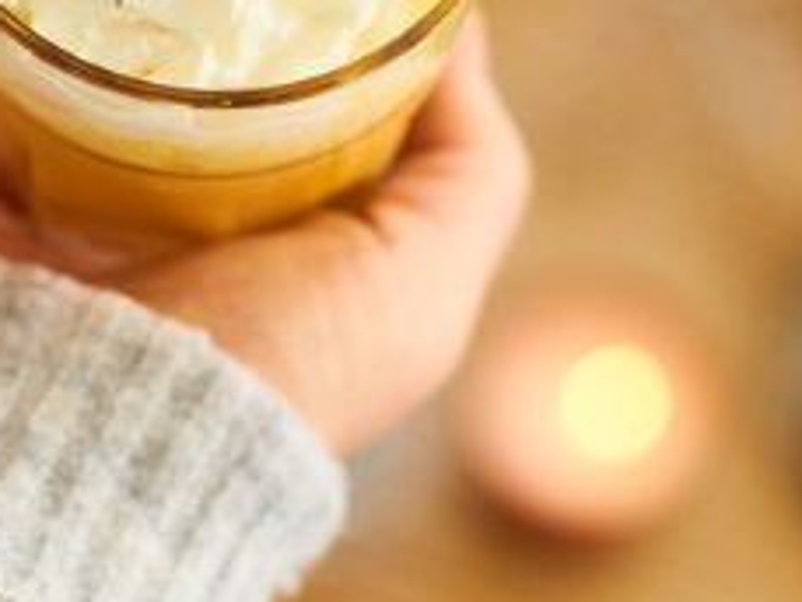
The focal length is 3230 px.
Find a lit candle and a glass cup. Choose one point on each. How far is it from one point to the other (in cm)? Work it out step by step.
Lit candle: at (586, 414), depth ≈ 66.5 cm
Glass cup: at (166, 120), depth ≈ 44.1 cm
Gap across the image ≈ 11.4 cm
Depth gap = 66.5 - 44.1 = 22.4 cm
Total distance = sqrt(gap across the image^2 + depth gap^2) = sqrt(11.4^2 + 22.4^2) = 25.1 cm
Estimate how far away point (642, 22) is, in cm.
72.9
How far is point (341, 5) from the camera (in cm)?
43.6
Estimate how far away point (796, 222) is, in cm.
71.7
